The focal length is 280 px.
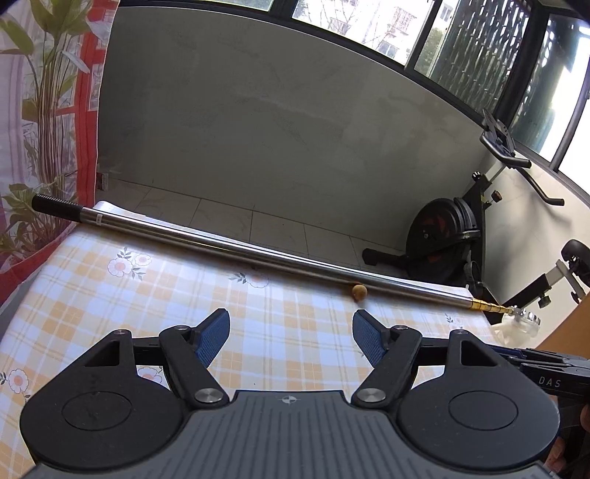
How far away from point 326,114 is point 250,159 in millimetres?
446

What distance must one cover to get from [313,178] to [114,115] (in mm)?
1147

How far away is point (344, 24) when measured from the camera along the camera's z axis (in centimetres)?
105.8

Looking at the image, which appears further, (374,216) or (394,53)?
(374,216)

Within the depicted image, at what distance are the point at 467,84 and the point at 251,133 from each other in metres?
1.407

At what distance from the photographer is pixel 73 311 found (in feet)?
0.868

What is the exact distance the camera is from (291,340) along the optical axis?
1.195 ft

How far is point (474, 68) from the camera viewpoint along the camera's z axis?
1.178 meters

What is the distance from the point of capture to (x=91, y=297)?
0.292m

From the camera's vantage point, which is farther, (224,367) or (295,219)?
(295,219)

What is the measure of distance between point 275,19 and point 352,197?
3.475 feet

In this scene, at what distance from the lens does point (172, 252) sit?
41.2 centimetres

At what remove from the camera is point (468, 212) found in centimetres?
110.8

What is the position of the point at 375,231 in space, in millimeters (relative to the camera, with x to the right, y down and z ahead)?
(528, -108, 1649)

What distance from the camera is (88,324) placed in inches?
10.37

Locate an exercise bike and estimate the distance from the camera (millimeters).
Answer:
[454, 239], 1141 millimeters

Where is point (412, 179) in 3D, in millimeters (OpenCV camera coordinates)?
(704, -400, 1437)

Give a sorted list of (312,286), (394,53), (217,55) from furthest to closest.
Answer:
1. (394,53)
2. (217,55)
3. (312,286)
